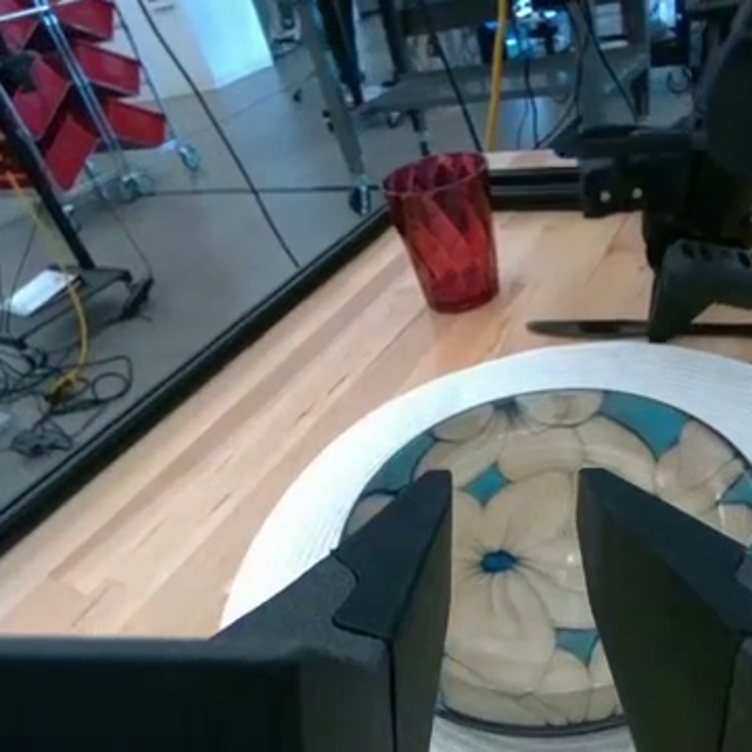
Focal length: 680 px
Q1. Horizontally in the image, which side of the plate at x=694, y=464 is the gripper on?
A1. left

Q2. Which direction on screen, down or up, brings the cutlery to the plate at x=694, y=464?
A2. down

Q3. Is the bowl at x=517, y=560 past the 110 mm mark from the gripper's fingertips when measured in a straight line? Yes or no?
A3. Yes.

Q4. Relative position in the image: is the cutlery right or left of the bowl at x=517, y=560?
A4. right

